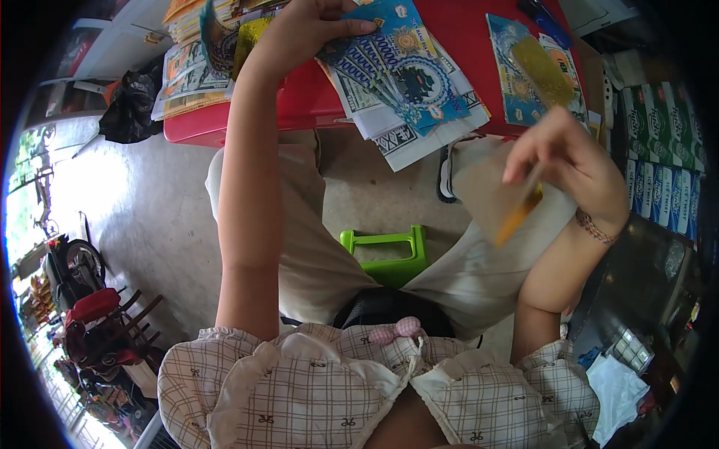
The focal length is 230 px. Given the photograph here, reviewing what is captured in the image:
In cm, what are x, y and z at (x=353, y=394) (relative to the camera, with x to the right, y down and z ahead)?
(-0.7, 13.4, 15.5)

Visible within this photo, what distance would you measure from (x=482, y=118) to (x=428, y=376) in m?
0.26

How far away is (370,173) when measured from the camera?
0.72 metres

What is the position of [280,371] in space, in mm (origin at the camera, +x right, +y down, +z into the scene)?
(-69, 118, 159)

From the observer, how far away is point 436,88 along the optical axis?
18.8cm

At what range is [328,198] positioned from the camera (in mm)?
760

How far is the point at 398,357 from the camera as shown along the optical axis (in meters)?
0.20

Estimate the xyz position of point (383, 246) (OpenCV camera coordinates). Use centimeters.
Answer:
(7.2, 5.4, 80.2)

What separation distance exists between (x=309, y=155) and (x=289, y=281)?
0.20 meters

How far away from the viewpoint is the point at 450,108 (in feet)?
0.62

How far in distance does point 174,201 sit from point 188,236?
0.21 meters

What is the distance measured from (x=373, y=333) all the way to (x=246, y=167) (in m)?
0.20

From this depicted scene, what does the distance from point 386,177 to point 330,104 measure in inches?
20.44

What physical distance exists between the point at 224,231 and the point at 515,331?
40.9 cm

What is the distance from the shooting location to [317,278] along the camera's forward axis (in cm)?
34.1

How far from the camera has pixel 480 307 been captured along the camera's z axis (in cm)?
34.2

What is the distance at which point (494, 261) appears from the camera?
1.041 ft

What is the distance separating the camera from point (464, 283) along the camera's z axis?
35.5cm
